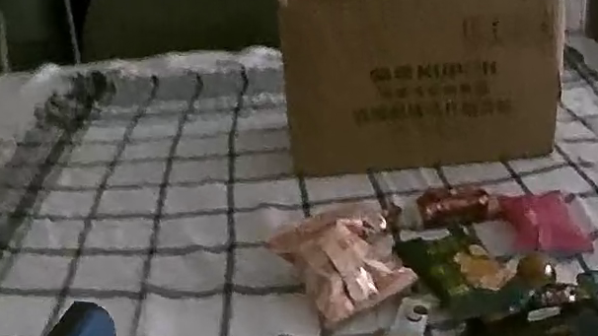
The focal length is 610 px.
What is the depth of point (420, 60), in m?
0.478
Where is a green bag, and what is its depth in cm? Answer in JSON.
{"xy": [465, 270], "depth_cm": 36.5}
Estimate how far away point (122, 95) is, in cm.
75.9
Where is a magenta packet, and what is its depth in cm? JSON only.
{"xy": [544, 221], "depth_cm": 39.9}
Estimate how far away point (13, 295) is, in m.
0.374
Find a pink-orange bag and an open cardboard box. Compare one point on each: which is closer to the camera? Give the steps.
Pink-orange bag: at (341, 260), depth ≈ 35.7 cm
Open cardboard box: at (417, 68), depth ≈ 48.0 cm
Depths: 35.7 < 48.0
Answer: pink-orange bag
